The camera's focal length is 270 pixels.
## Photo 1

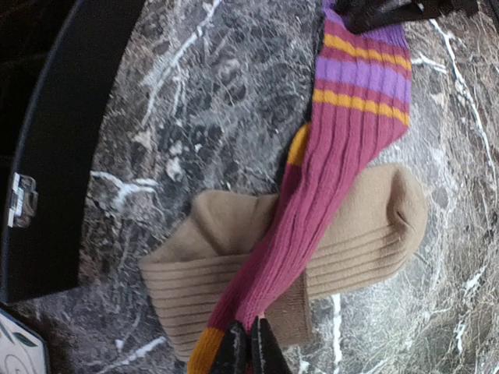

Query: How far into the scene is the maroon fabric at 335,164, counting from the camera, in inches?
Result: 6.3 inches.
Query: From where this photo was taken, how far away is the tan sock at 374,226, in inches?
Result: 6.6 inches.
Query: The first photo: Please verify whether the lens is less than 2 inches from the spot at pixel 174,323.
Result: No.
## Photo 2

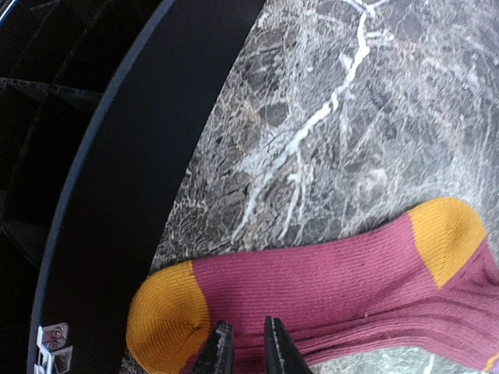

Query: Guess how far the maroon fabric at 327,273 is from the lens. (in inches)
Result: 4.7 inches.
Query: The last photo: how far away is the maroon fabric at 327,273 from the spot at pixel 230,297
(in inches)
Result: 1.9 inches.
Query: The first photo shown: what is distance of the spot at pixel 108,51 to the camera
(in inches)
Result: 7.1 inches.
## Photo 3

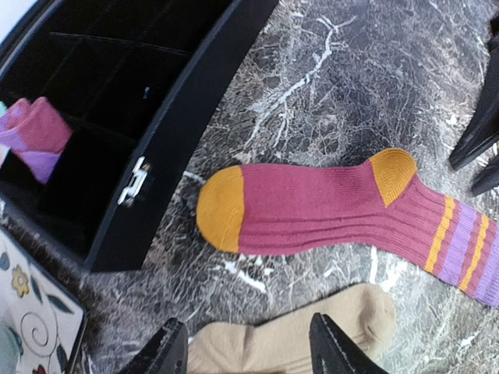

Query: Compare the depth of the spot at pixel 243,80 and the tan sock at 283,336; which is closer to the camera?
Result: The tan sock at 283,336.
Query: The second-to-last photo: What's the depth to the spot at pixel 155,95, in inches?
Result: 4.0 inches.
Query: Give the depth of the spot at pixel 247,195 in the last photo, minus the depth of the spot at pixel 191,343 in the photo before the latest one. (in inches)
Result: 3.6 inches.
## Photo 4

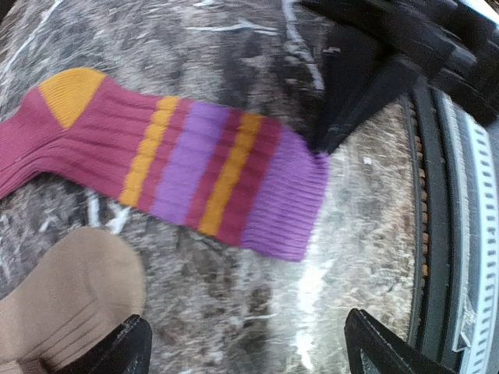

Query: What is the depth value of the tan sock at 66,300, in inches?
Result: 5.1 inches.
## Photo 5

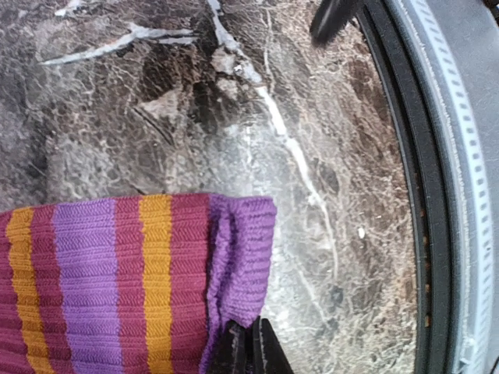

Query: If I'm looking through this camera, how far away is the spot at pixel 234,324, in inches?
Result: 3.3 inches.
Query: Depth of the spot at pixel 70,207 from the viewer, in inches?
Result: 3.2 inches.
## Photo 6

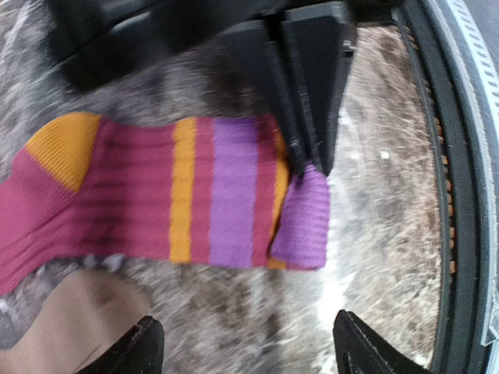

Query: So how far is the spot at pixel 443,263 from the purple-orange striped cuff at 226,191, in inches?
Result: 6.0 inches.
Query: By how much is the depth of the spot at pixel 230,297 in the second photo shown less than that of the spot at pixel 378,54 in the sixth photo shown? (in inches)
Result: 1.3 inches.
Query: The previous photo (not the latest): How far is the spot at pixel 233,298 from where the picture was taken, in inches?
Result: 3.3 inches.
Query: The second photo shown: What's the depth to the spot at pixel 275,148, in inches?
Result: 5.7 inches.
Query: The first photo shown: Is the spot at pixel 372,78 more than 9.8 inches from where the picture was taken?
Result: No.
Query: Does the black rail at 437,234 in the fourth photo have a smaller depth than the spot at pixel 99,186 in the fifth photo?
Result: No.
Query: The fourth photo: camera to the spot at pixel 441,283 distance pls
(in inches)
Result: 6.4 inches.
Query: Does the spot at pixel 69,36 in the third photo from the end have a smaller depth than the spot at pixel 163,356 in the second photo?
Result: No.
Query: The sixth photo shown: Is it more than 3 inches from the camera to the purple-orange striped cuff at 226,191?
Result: Yes.
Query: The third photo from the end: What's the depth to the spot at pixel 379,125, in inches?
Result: 7.2 inches.
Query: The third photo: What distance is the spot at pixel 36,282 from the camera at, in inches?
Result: 7.8 inches.
